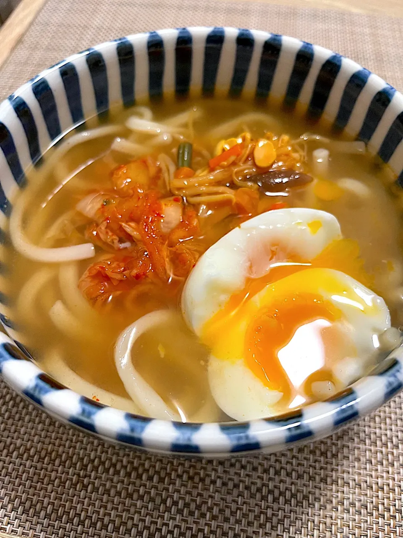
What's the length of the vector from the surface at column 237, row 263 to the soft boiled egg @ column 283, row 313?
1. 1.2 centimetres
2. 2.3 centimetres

2.

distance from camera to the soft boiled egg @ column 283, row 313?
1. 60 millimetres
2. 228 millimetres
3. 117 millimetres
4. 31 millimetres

2.

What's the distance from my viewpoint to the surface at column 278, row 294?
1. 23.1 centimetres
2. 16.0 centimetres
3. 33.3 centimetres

1.

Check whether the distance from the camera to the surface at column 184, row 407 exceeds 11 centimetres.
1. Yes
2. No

1.

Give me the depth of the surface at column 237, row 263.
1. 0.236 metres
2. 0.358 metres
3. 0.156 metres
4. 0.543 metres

1.

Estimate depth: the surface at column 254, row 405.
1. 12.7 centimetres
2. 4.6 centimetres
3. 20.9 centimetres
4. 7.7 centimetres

3.

